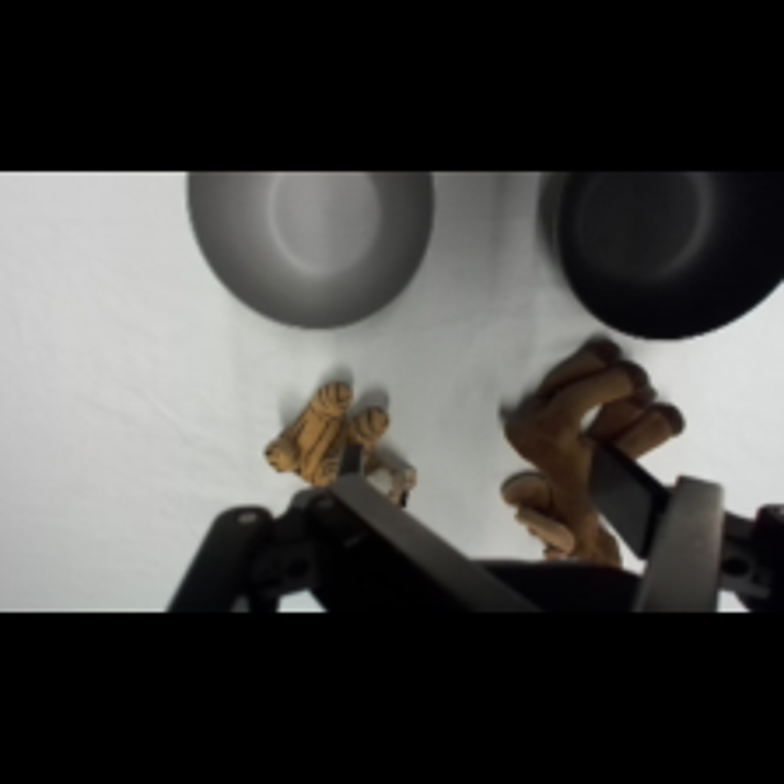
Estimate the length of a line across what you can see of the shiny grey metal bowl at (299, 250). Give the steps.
Actual size ≈ 16.7 cm
Edge pixels: (204, 250), (425, 250)
Apparent size = 425 − 204 = 221 px
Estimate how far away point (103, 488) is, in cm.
44.4
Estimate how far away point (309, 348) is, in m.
0.390
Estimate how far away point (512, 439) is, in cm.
37.1
